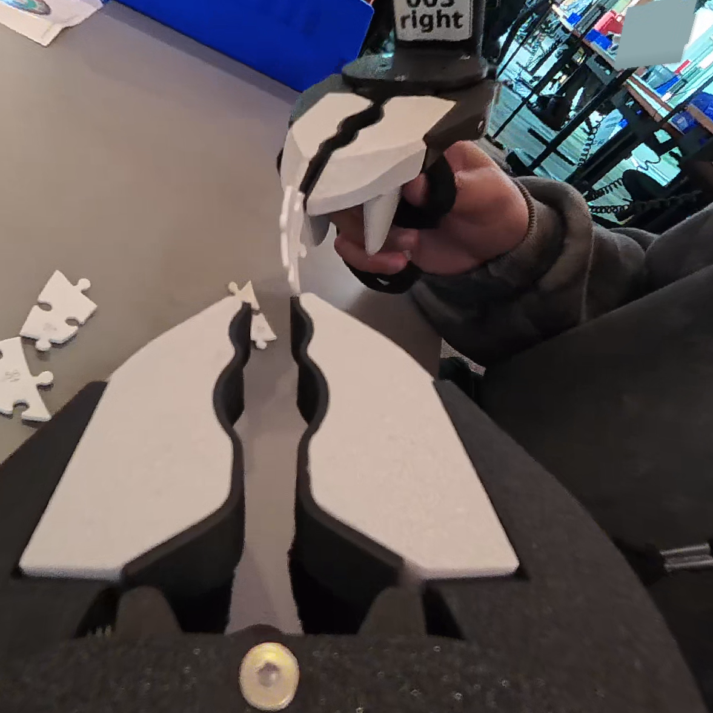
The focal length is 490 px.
From the camera, the spot at (x=682, y=122) is more distant than the spot at (x=433, y=635) by 100 inches.
The distance between the lens and the spot at (x=59, y=318) is 8 inches.
Going straight from the spot at (x=451, y=76) to the spot at (x=59, y=318) covers 8 inches.
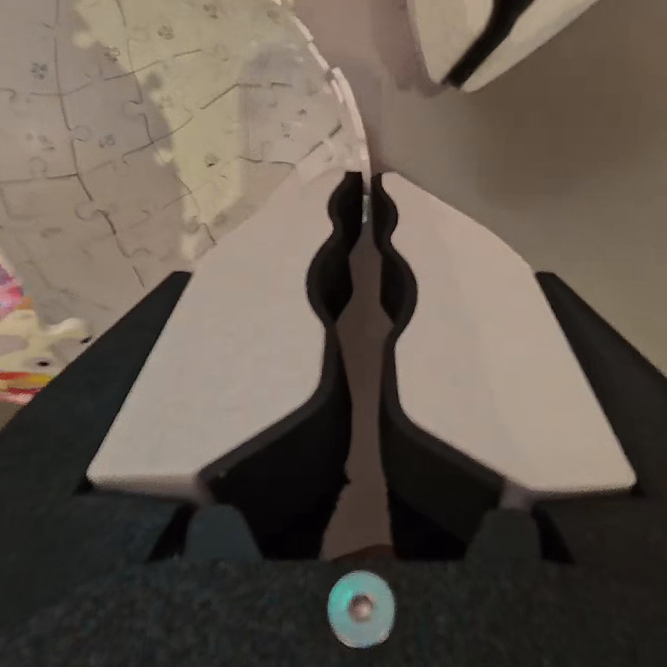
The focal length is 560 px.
The distance between the lens and the spot at (x=95, y=324) is 4 inches.
Going straight from the spot at (x=95, y=324) to the spot at (x=169, y=494) covers 2 inches.
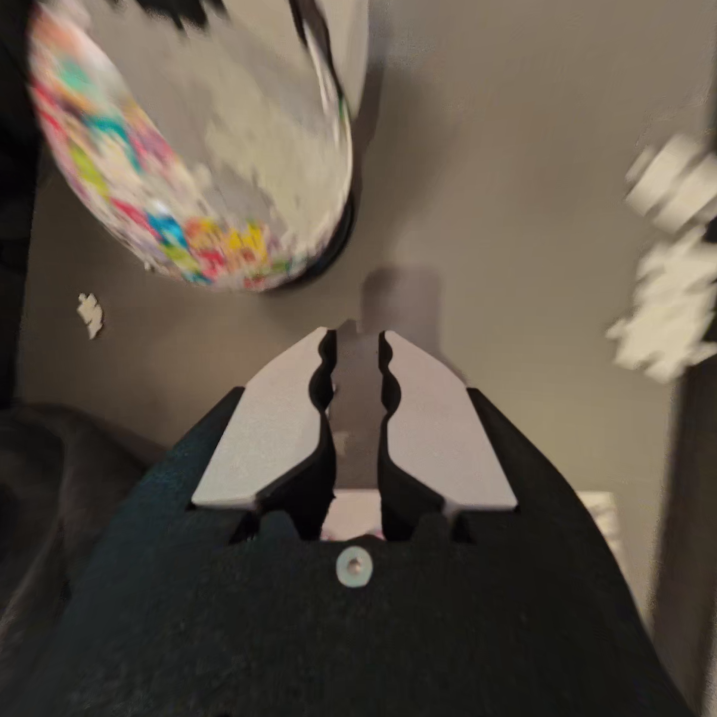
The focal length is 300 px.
The distance between the lens and the spot at (x=551, y=364) is 6 inches.
Going straight from the spot at (x=96, y=262) to the spot at (x=49, y=489) covers 8 inches.
